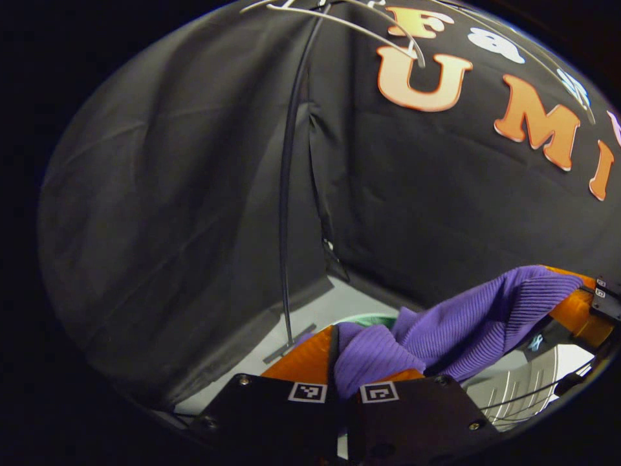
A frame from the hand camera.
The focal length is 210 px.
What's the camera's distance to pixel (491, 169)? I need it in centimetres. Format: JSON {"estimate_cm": 32.7}
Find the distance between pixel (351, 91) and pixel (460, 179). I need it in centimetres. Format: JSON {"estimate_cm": 40.9}
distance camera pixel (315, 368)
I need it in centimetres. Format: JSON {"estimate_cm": 8.2}
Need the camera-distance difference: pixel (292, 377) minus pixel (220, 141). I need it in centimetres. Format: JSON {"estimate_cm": -29.8}
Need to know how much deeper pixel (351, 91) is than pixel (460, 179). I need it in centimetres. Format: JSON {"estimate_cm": 6.2}
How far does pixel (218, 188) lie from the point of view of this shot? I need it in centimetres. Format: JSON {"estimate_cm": 40.6}
